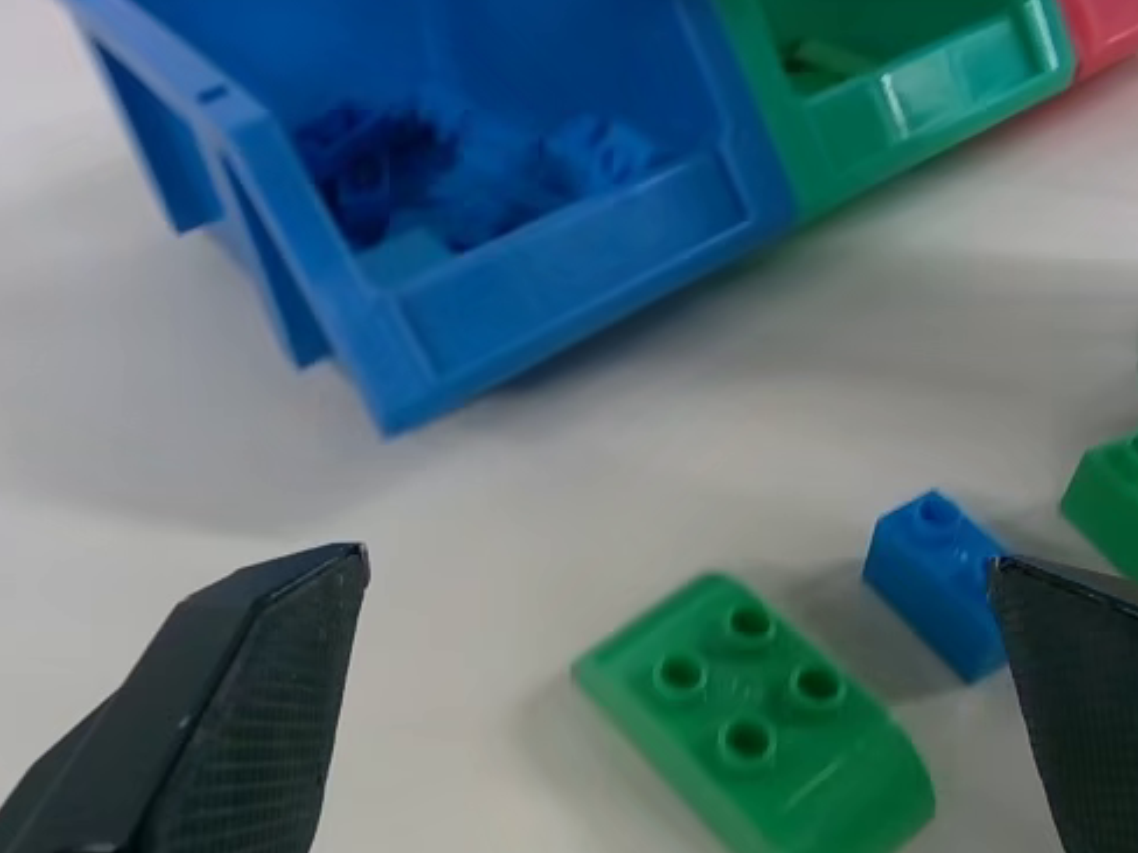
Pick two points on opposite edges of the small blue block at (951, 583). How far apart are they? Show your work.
Real size: about 2.3 cm
Edges: (910, 625), (994, 541)
Size in the image = sqrt((994 - 910)^2 + (625 - 541)^2) = 119 px
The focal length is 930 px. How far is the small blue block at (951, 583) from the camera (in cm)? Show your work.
Depth = focal length * real size / size in the image = 930 * 2.3 / 119 = 18.0 cm
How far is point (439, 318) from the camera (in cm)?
20.1
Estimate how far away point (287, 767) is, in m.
0.078
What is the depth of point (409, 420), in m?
0.200
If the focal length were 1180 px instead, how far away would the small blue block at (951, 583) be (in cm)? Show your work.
Depth = focal length * real size / size in the image = 1180 * 2.3 / 119 = 22.8 cm
